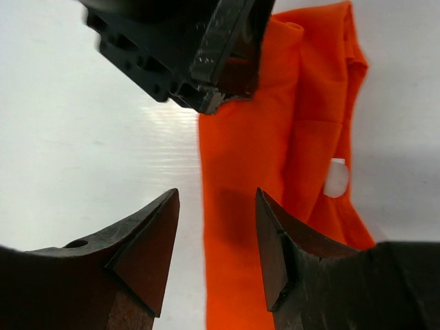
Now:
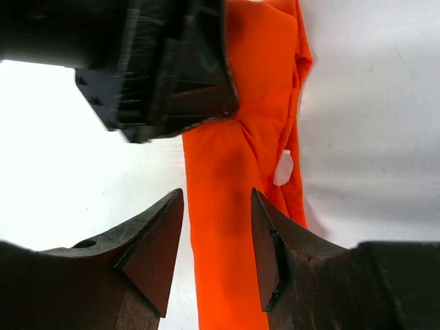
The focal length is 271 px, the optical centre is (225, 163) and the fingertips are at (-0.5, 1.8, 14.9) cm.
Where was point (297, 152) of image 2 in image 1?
[350, 162]
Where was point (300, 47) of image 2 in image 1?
[354, 52]
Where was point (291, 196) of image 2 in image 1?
[346, 212]
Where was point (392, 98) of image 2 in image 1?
out of view
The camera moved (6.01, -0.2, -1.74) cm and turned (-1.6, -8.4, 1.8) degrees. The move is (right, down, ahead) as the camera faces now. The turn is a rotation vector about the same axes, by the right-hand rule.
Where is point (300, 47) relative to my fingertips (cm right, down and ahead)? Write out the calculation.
Same point in image 1: (354, 52)
Lens distortion: small
Without the rotation = (354, 52) rotated by (1.6, 8.4, -1.8) degrees = (405, 28)
Parallax in x = 405 - 300 = 105 px
Pixels from centre = 405 - 225 = 180 px
Depth = (focal length · move right - pixels from centre · move ahead) / parallax = (271 · 6.01 - 180 · (-1.74)) / 105 = (1628.71 - (-313.2)) / 105 = 1941.91 / 105 = 18.5 cm
Right of the camera = (x - centre x) · depth / focal length = (300 - 225) · 18.5 / 271 = 5.1 cm
Down from the camera = (y - centre y) · depth / focal length = (47 - 163) · 18.5 / 271 = -7.9 cm
From the fingertips = (right, down, depth) - fingertips = (5.1, -7.9, 18.5) - (-0.5, 1.8, 14.9) = (5.6, -9.7, 3.6) cm
Is that point where the fingertips would close? no
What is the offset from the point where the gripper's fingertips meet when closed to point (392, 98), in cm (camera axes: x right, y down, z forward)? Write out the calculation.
Same point in image 1: out of view, so can't triangulate
Depth ≈ 17.7 cm
Right of the camera ≈ 11.1 cm
Down from the camera ≈ -4.3 cm
From the fingertips = (right, down, depth) - fingertips = (11.1, -4.3, 17.7) - (-0.5, 1.8, 14.9) = (11.6, -6.1, 2.8) cm
Is that point where the fingertips would close? no
